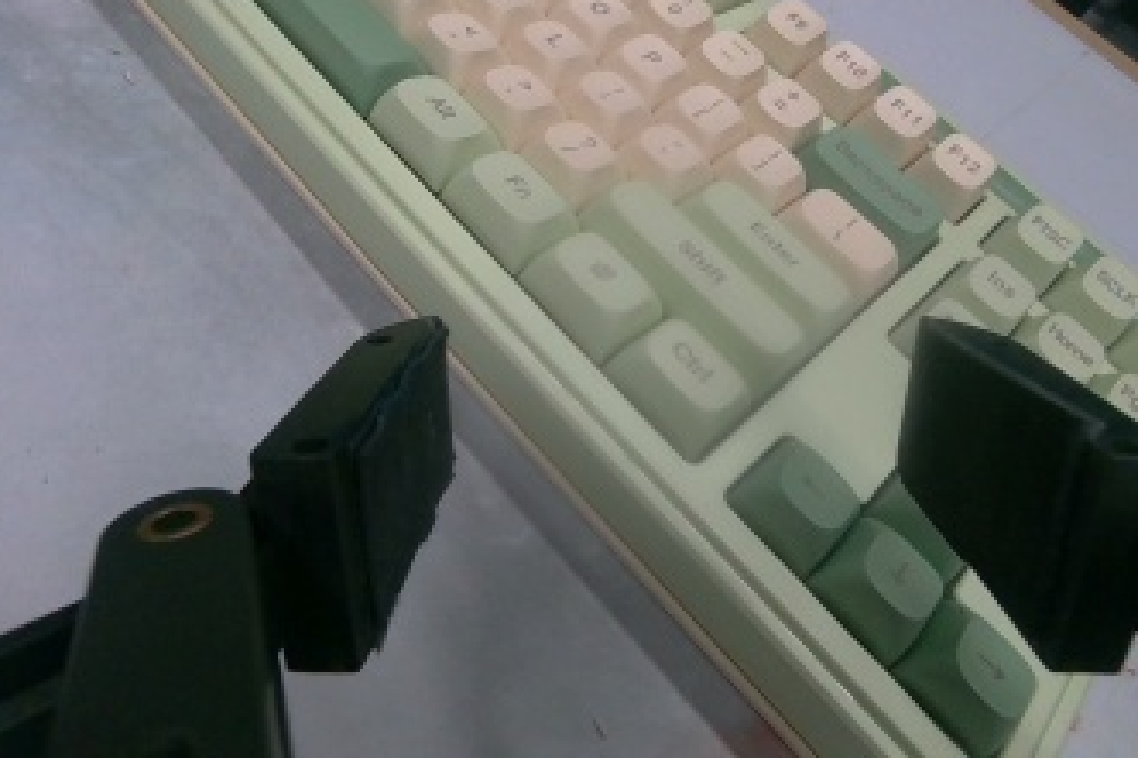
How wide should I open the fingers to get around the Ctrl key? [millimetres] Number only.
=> 22
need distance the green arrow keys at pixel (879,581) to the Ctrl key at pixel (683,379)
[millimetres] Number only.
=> 45
